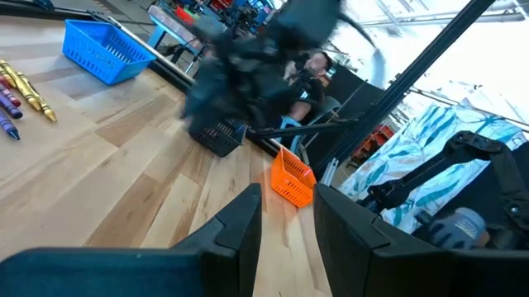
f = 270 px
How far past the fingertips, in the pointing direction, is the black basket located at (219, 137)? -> ~41.4 centimeters.
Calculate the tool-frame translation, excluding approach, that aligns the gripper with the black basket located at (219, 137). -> Left: 10.6 centimeters, then down: 10.2 centimeters.
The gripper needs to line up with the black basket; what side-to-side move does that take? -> Left: 10.6 centimeters.
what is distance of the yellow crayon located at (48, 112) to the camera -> ~32.4 centimeters.
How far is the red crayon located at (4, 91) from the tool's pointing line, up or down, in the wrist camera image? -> Up: 1.6 centimeters.
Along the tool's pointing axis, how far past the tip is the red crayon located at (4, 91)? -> ~21.2 centimeters.
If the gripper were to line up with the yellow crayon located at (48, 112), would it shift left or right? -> Left.
